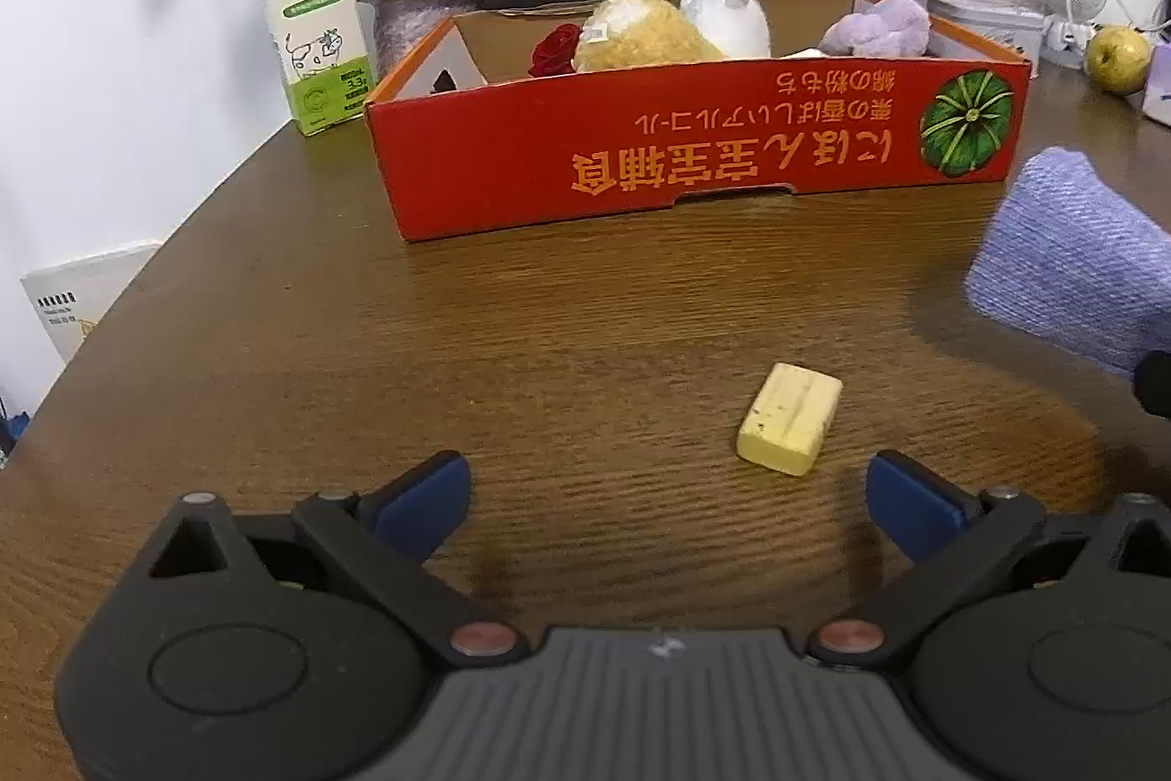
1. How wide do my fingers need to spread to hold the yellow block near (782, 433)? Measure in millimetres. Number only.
23
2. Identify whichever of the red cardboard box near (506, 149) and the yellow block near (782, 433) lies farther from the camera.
red cardboard box
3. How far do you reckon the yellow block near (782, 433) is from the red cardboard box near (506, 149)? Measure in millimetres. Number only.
173
